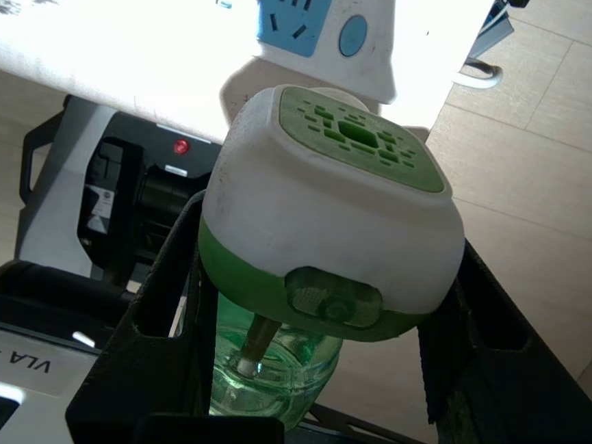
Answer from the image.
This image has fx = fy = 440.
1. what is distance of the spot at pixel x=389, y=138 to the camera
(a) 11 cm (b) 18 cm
(a) 11 cm
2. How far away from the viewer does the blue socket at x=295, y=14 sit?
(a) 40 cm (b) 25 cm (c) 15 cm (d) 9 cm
(b) 25 cm
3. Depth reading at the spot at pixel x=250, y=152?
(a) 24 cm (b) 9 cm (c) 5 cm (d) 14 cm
(b) 9 cm
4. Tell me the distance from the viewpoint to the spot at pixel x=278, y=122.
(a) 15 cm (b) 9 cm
(b) 9 cm
